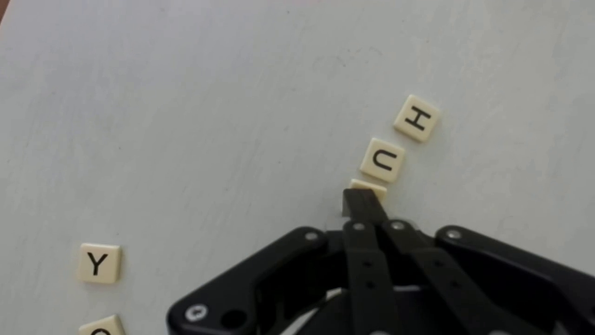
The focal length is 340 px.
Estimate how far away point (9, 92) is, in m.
0.170
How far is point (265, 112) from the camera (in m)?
0.177
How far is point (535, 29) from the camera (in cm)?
18.3
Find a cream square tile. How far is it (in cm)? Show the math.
Pixel: (418, 117)
Endpoints: (408, 135), (426, 103)
Size in pixels = sqrt((426 - 408)^2 + (135 - 103)^2) = 37 px
Physical size: about 1.9 cm
Depth = focal length * physical size / size in pixels = 340 * 1.9 / 37 = 17.5 cm
